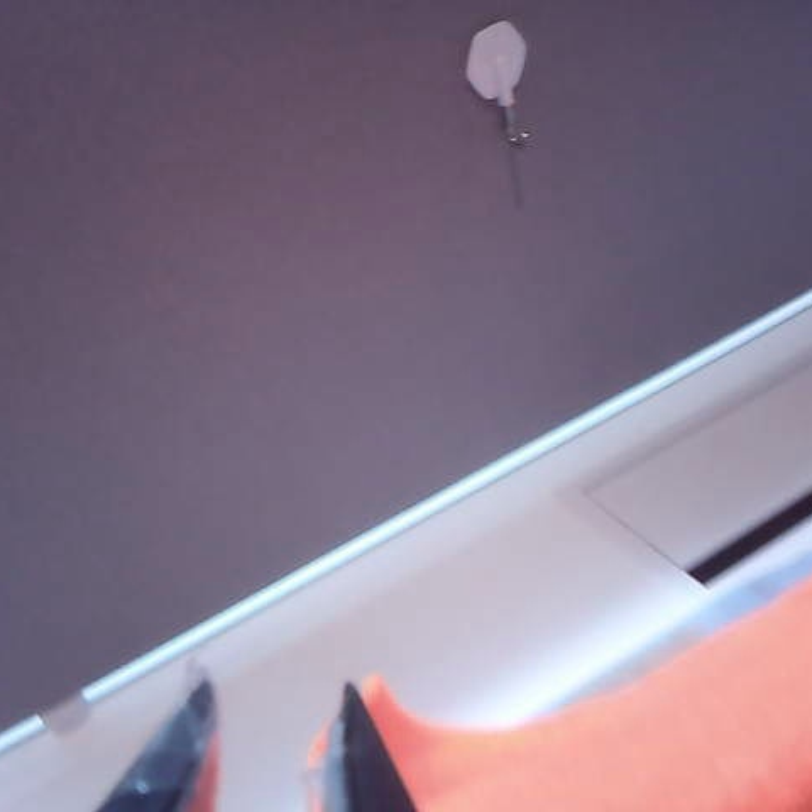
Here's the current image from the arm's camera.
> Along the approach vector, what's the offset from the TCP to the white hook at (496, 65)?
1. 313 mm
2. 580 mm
1
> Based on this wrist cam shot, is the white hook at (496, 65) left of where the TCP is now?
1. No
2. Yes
1
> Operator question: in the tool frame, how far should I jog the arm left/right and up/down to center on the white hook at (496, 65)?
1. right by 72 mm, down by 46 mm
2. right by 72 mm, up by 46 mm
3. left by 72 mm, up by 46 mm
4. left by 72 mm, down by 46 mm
2
